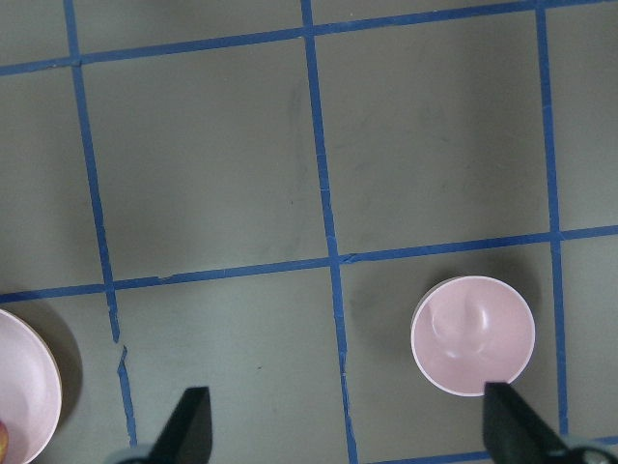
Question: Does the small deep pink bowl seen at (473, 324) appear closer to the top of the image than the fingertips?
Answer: yes

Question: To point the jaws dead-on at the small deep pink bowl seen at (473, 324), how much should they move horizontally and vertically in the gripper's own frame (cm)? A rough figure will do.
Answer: right by 16 cm / down by 7 cm

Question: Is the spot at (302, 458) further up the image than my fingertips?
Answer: no

